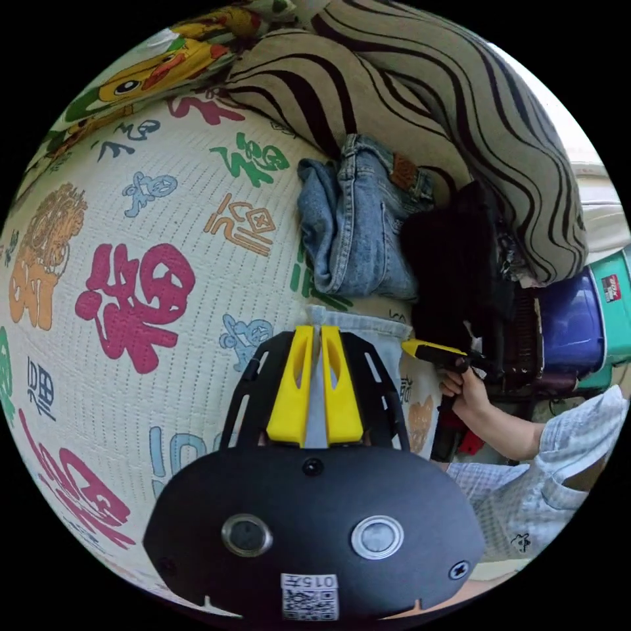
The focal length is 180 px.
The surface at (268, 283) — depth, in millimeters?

227 millimeters.

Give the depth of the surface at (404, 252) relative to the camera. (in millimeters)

295 millimeters.

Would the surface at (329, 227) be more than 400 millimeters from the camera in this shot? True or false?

False.

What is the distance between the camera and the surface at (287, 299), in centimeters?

24.1 centimeters.

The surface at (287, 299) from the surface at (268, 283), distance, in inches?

1.3 inches.

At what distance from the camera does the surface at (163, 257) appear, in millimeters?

154 millimeters.

